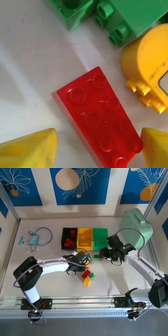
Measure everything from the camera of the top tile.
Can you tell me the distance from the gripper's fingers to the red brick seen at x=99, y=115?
1.8 cm.
